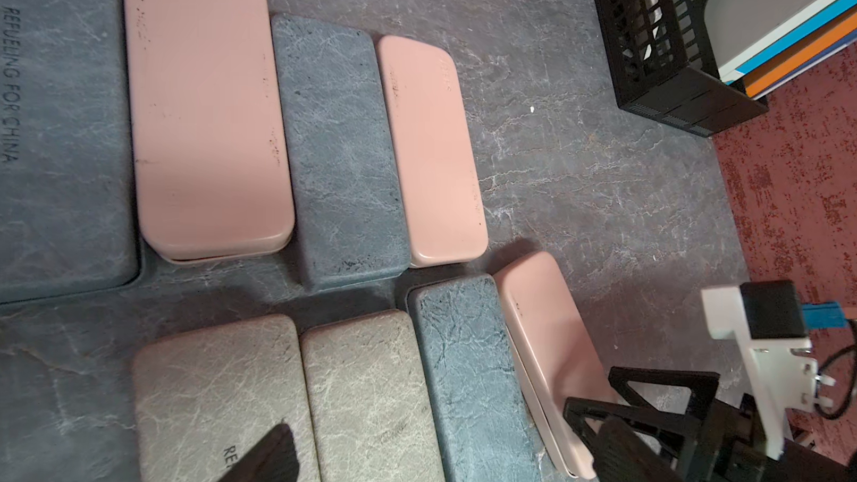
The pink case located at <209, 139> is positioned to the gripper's left.
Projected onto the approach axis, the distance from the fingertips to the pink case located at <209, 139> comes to 12.4 cm.
